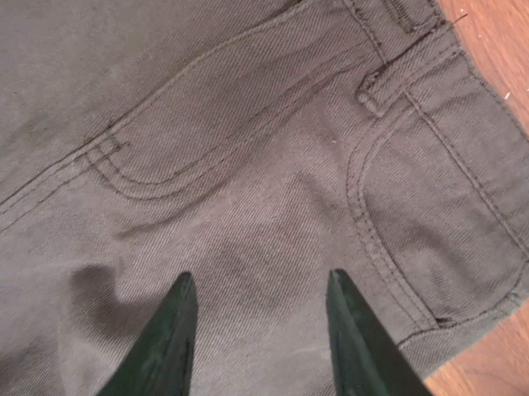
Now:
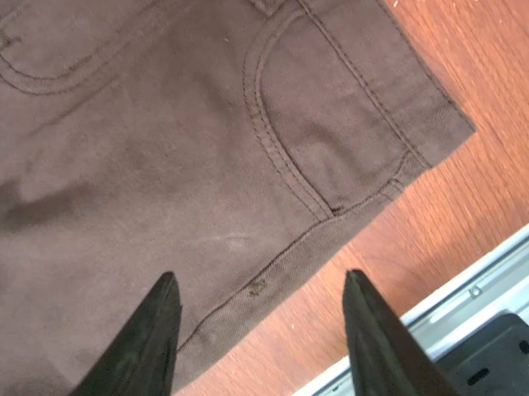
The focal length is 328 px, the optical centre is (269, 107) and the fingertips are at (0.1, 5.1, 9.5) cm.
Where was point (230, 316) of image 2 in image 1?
out of view
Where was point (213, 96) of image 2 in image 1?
[316, 198]
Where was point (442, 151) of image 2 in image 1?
out of view
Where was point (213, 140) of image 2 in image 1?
[318, 249]
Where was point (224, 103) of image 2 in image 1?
[327, 206]
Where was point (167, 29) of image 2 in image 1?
[276, 134]
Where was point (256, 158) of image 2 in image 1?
[360, 266]
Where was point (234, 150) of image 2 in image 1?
[338, 258]
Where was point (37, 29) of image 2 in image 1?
[148, 135]
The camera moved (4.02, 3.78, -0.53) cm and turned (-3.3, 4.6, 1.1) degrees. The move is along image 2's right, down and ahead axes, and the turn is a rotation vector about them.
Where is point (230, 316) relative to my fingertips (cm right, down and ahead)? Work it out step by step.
Same point in image 1: out of view, so can't triangulate
Depth by eye ≈ 20.3 cm
Right of the camera ≈ -2.4 cm
Down from the camera ≈ 12.1 cm
Offset = (right, down, depth) - fingertips = (-2.4, 12.1, 20.3) - (0.1, 5.1, 9.5) = (-2.5, 7.0, 10.8) cm
Between the fingers? no
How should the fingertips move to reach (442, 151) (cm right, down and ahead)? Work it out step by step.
Same point in image 1: out of view, so can't triangulate
Depth by eye ≈ 19.2 cm
Right of the camera ≈ 10.1 cm
Down from the camera ≈ 2.4 cm
Offset = (right, down, depth) - fingertips = (10.1, 2.4, 19.2) - (0.1, 5.1, 9.5) = (10.0, -2.7, 9.7) cm
Between the fingers? no
